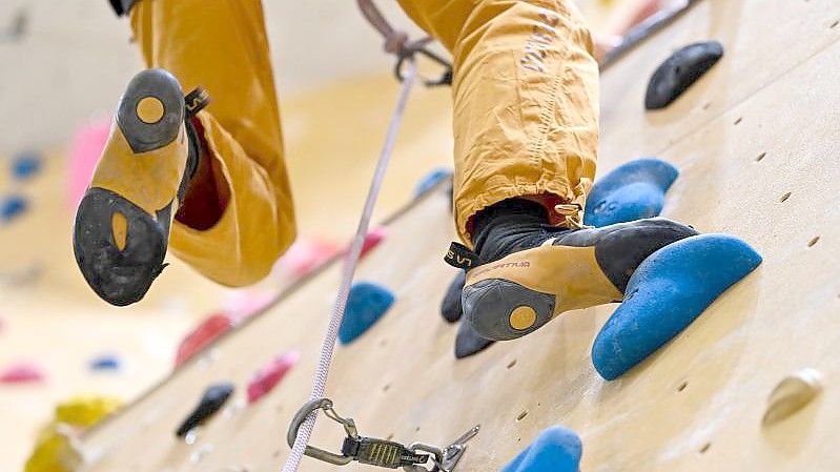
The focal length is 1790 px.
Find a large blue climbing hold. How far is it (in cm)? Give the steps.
Location: (670, 298)
Edges: (594, 363), (737, 239)
Span in the image = sqrt((737 - 594)^2 + (363 - 239)^2) = 189 px
Actual span: about 18.3 cm
Distance = focal length * actual span / span in the image = 1790 * 18.3 / 189 = 173.3 cm
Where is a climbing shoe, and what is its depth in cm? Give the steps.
Location: (548, 266)
Edges: (464, 287), (695, 232)
Span in the image = sqrt((695 - 464)^2 + (287 - 232)^2) = 237 px
Actual span: about 23.3 cm
Distance = focal length * actual span / span in the image = 1790 * 23.3 / 237 = 176.0 cm
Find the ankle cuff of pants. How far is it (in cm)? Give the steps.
Location: (512, 192)
Edges: (455, 217), (587, 186)
Span in the image = sqrt((587 - 455)^2 + (217 - 186)^2) = 136 px
Actual span: about 13.7 cm
Distance = focal length * actual span / span in the image = 1790 * 13.7 / 136 = 180.3 cm
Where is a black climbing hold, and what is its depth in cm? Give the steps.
Location: (680, 73)
Edges: (644, 103), (718, 42)
Span in the image = sqrt((718 - 644)^2 + (103 - 42)^2) = 96 px
Actual span: about 12.9 cm
Distance = focal length * actual span / span in the image = 1790 * 12.9 / 96 = 240.5 cm
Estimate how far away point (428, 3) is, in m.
2.036
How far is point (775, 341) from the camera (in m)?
1.606
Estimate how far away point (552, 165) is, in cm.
182.1
